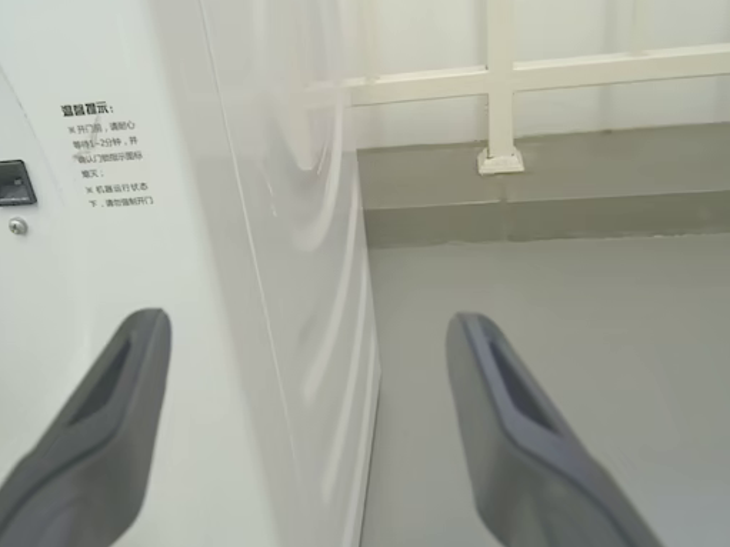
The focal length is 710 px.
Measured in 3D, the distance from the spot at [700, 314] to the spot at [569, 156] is 0.42m.
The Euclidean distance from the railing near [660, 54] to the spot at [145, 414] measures 1.23m.
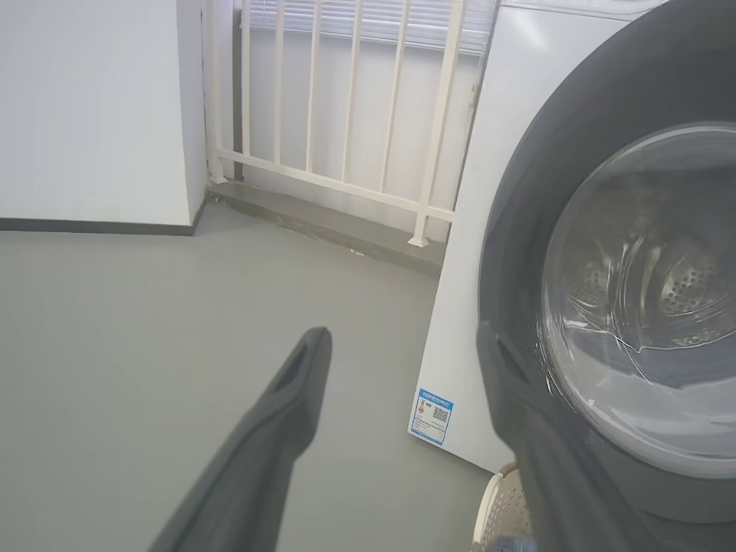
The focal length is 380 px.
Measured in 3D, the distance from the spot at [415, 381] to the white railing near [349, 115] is 1.19m.
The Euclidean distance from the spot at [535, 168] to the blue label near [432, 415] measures 0.46m.
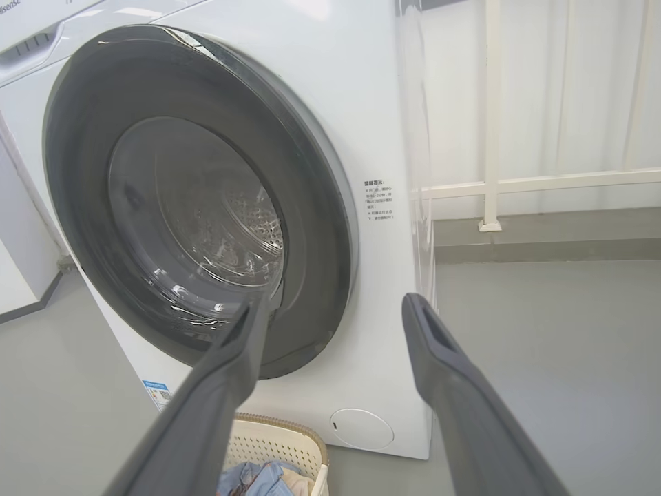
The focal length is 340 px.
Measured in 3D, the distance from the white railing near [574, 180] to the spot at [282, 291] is 1.15m.
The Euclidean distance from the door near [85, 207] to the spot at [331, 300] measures 0.41m.
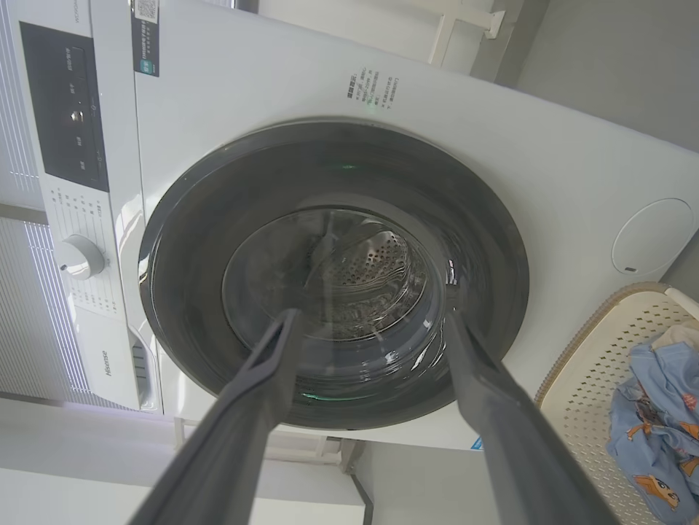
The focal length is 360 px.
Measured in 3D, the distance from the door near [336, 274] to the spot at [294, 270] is 0.06m.
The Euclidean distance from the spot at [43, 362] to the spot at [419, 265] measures 2.52m.
